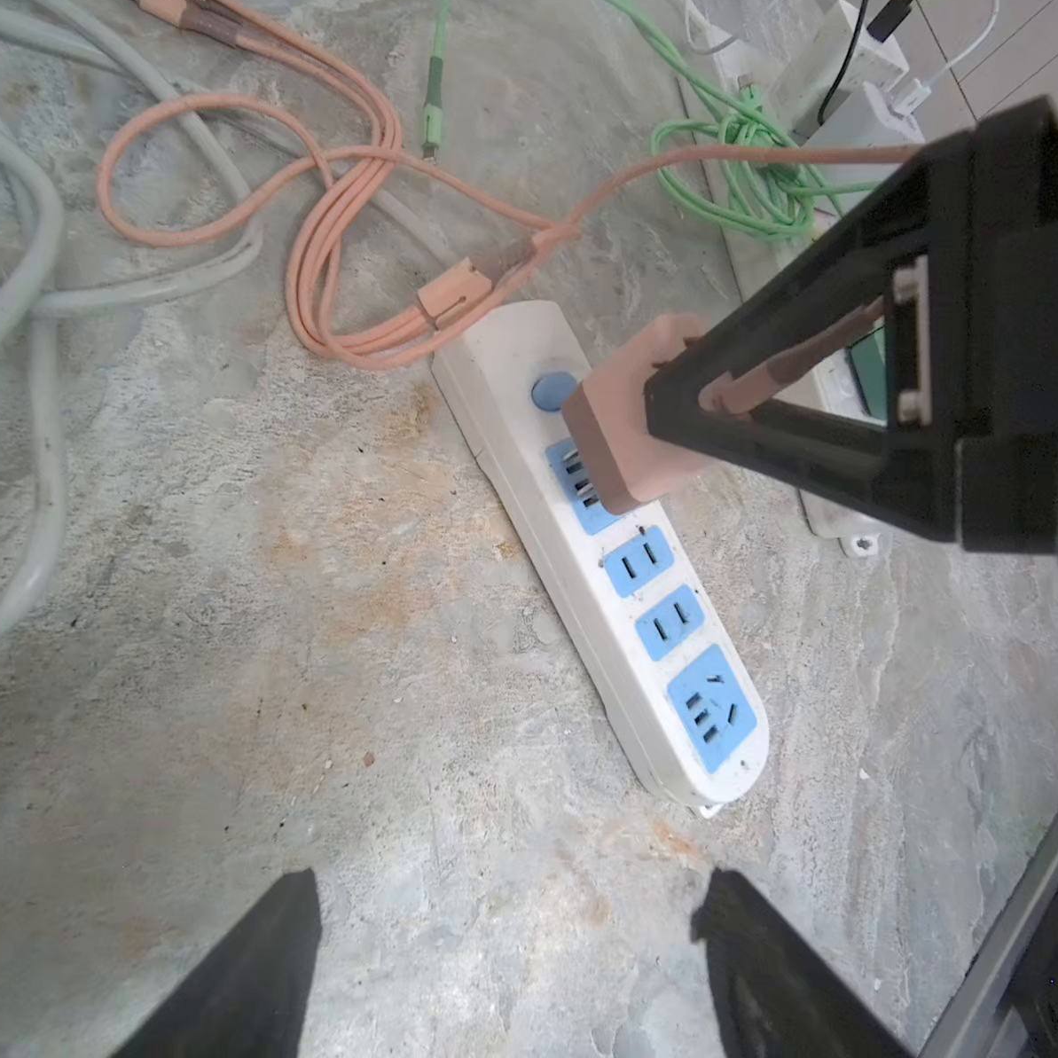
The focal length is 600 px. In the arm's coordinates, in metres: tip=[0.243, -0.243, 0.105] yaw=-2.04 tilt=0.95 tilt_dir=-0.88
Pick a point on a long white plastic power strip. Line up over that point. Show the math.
Long white plastic power strip: at (685, 712)
Spot straight below the gripper: (361, 849)
Gap right in the image ~ 0.103 m
Gap up in the image ~ 0.038 m
Image right, in the arm's axes = (cos(yaw), sin(yaw)) = (cos(-2.04), sin(-2.04)) = (-0.452, -0.892)
Image up, in the arm's axes = (-sin(yaw), cos(yaw)) = (0.892, -0.452)
Move = gap right * image right + gap up * image up = 0.103 * (-0.452, -0.892) + 0.038 * (0.892, -0.452) = (-0.013, -0.109) m
New position = tip + move = (0.243, -0.243) + (-0.013, -0.109) = (0.230, -0.352) m
Distance to move = sqrt((-0.013)**2 + (-0.109)**2) = 0.110 m
Lined up before moving (within 0.02 m)? 0.110 >= 0.02, so no
